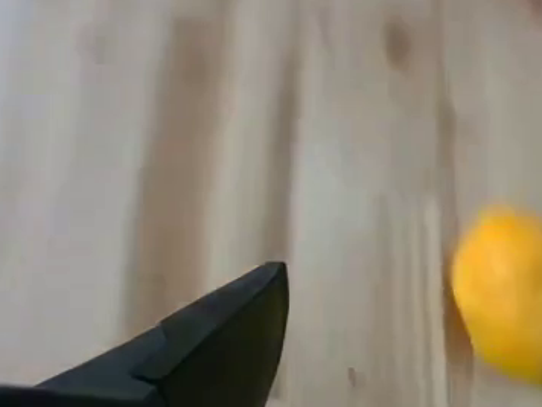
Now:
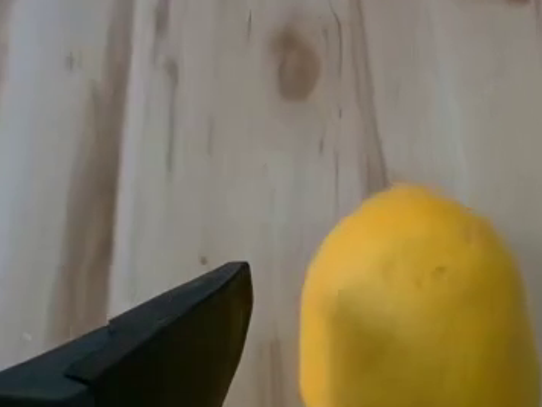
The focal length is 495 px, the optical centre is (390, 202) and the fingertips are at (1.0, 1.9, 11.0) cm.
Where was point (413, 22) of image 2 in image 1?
[470, 20]
